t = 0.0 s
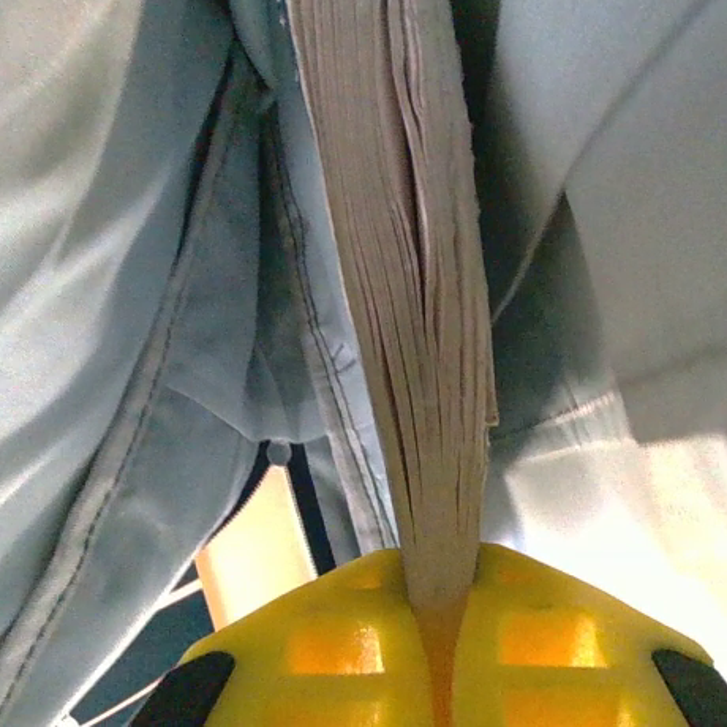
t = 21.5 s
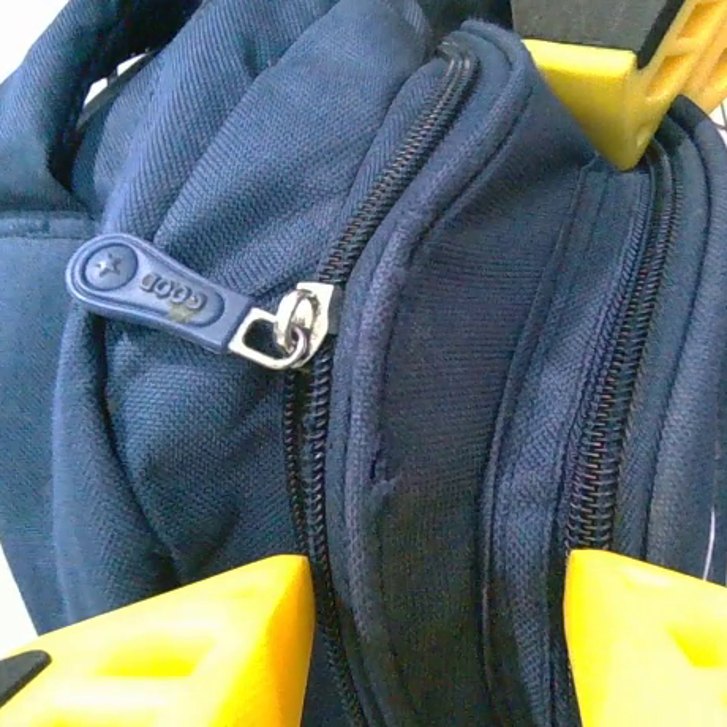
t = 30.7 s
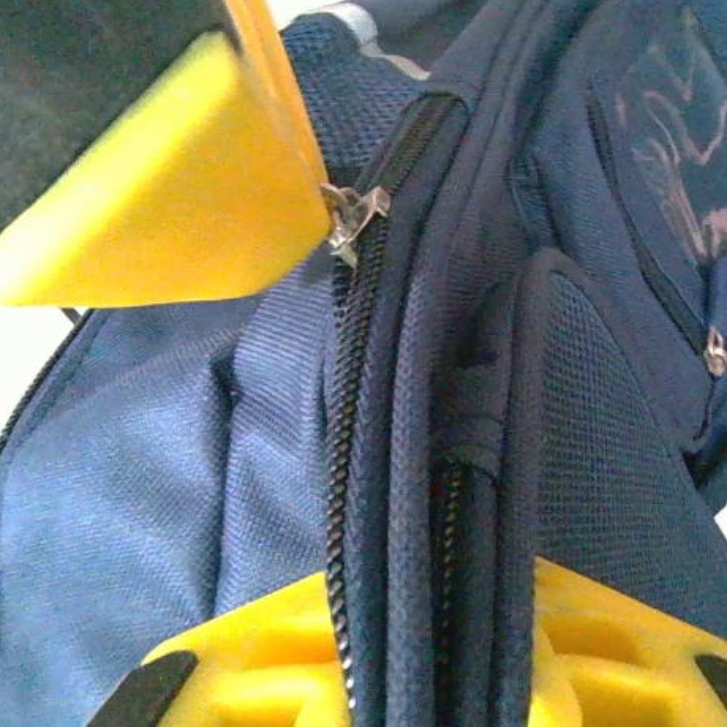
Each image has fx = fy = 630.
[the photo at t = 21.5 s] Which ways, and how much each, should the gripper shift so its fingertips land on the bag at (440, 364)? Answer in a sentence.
Move 0.1 centimetres to the right, 2.5 centimetres up and 2.4 centimetres forward.
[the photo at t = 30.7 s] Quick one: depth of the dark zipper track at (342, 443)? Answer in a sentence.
The camera is 7.5 centimetres from the dark zipper track at (342, 443).
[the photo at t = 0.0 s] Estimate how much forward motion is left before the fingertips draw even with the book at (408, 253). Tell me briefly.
About 1.0 centimetres along the axis.
